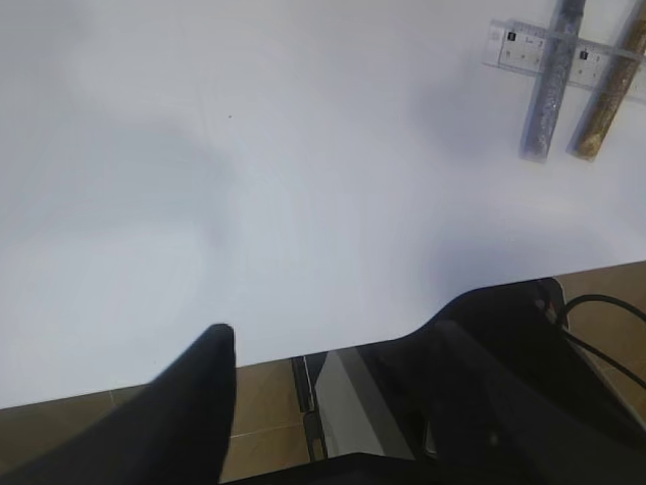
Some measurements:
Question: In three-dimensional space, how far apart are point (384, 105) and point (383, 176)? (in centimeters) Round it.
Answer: 5 cm

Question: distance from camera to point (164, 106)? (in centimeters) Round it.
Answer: 31 cm

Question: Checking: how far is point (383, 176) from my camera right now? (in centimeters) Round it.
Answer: 33 cm

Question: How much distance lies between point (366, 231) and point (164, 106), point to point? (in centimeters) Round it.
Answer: 15 cm

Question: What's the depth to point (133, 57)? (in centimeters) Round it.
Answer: 31 cm

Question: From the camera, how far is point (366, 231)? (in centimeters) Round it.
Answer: 33 cm

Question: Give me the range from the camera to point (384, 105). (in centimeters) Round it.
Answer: 33 cm

